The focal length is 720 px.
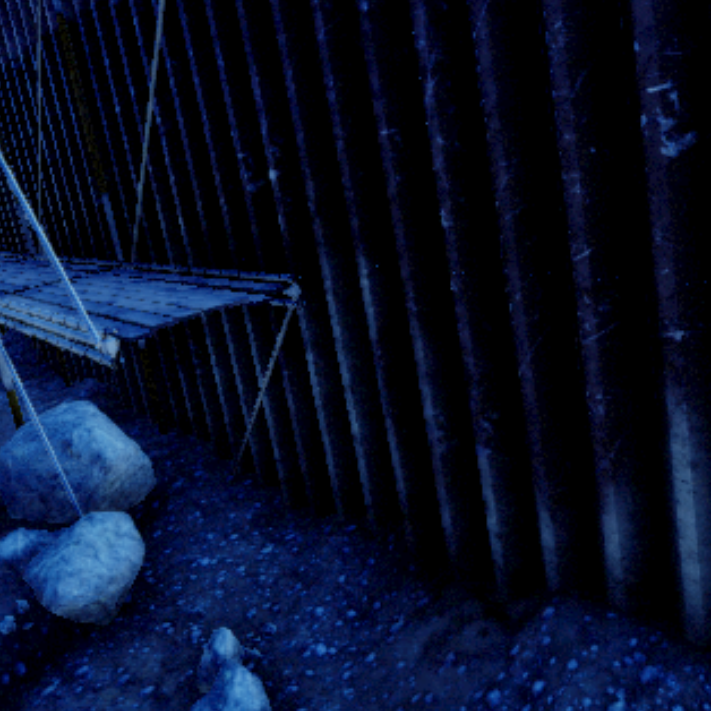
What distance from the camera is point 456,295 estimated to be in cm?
465

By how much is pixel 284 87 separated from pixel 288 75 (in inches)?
13.4

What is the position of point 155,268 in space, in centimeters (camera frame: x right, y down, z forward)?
(-216, -101, 827)

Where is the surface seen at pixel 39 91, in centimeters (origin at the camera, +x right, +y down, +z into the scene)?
(-411, -353, 984)

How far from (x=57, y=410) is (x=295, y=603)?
13.0 ft

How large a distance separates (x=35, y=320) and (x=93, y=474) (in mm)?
1835

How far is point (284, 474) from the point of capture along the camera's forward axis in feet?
24.9

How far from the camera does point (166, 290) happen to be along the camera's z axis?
674 cm

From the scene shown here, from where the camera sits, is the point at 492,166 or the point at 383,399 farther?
the point at 383,399

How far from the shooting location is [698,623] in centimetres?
392

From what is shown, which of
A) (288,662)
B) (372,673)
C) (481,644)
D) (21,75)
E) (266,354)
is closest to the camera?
(481,644)

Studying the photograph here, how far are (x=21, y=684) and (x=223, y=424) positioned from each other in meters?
3.14

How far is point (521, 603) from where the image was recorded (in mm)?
4939

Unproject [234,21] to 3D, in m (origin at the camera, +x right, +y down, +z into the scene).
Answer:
(-0.98, -2.79, 5.94)

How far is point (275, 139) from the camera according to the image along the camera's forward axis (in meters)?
5.85

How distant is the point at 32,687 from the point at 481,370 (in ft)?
14.4

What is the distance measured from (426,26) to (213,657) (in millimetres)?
4532

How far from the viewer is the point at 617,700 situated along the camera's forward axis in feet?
12.8

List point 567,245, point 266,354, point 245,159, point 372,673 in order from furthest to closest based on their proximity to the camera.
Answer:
point 266,354
point 245,159
point 372,673
point 567,245

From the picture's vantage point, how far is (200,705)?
5291 millimetres

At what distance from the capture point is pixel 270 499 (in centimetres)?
785

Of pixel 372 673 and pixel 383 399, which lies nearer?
pixel 372 673

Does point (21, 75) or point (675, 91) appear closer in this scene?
point (675, 91)
